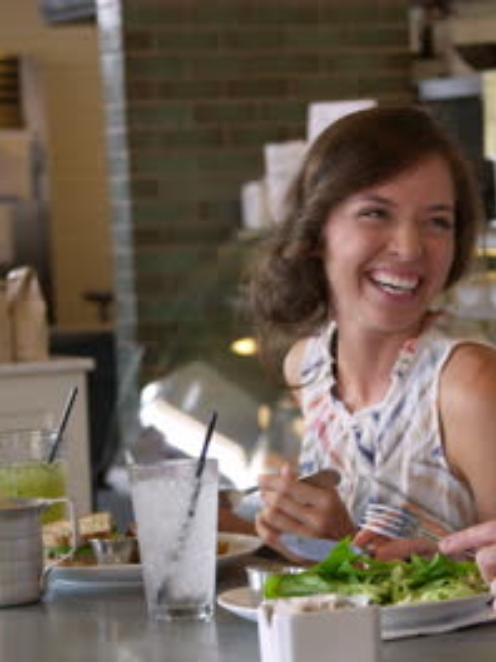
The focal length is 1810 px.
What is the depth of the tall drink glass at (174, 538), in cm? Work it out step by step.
Opposite edges: (174, 460), (174, 617)
Physical span: about 17.6 cm
Apparent span = 617 - 460 = 157 px
Depth = focal length * physical span / apparent span = 1810 * 17.6 / 157 = 202.9 cm
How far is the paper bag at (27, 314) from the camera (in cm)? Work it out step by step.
Opposite edges: (23, 266), (32, 361)
Physical span: about 28.1 cm
Apparent span = sqrt((32 - 23)^2 + (361 - 266)^2) = 95 px
Depth = focal length * physical span / apparent span = 1810 * 28.1 / 95 = 535.4 cm
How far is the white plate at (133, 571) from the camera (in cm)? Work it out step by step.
Opposite edges: (50, 580), (259, 538)
Physical span: about 26.5 cm
Apparent span = sqrt((259 - 50)^2 + (580 - 538)^2) = 213 px
Depth = focal length * physical span / apparent span = 1810 * 26.5 / 213 = 225.2 cm
